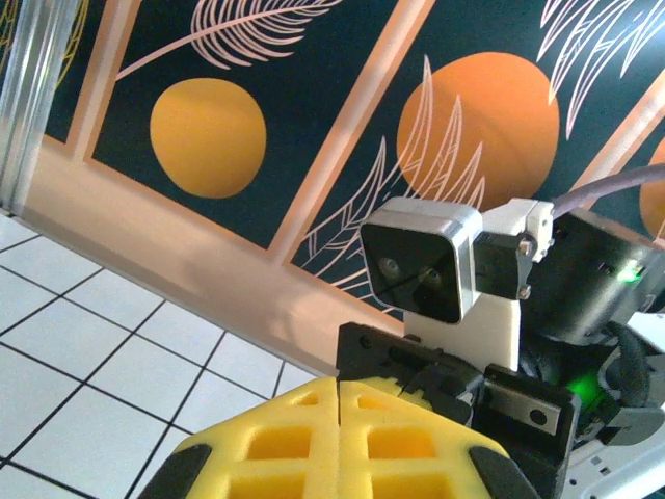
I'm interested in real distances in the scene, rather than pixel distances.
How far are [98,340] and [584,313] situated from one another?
0.496 metres

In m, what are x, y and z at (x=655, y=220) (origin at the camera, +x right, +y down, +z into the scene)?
(0.487, -0.046, 0.611)

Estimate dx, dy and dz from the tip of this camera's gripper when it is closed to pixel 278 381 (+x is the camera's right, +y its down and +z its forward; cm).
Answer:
(-7.5, 14.9, 49.0)

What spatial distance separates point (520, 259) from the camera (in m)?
0.141

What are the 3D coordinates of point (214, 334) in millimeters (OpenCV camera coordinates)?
(-169, 120, 600)

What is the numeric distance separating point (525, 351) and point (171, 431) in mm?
374

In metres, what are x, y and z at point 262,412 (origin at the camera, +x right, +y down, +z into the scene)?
(-0.012, 0.029, 0.075)

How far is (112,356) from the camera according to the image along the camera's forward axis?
0.475 m

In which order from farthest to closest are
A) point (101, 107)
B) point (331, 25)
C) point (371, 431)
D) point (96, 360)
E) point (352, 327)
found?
point (101, 107) → point (331, 25) → point (96, 360) → point (352, 327) → point (371, 431)

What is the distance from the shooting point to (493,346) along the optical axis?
169 millimetres

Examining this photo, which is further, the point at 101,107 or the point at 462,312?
the point at 101,107

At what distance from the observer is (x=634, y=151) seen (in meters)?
0.577

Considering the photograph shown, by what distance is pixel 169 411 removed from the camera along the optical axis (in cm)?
45.2

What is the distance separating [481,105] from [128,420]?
0.583m

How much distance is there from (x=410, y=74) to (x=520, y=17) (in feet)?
0.501

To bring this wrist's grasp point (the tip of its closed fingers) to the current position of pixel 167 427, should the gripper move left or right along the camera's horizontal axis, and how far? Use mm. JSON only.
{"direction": "left", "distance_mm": 174}

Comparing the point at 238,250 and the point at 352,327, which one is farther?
the point at 238,250

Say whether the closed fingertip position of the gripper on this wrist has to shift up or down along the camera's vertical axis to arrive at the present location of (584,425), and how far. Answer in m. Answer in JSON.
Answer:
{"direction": "down", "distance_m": 0.065}

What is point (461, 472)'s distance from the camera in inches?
2.27

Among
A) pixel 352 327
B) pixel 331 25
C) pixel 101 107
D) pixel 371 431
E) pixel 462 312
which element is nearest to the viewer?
pixel 371 431

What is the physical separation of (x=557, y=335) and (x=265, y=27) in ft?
1.750

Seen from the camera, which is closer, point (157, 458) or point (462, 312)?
point (462, 312)

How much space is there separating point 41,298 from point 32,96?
1.013 feet

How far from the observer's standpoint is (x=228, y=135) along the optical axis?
0.610 metres

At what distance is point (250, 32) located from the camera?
1.836 feet

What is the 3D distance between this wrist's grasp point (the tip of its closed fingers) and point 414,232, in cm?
7.3

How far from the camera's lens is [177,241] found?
67.3 centimetres
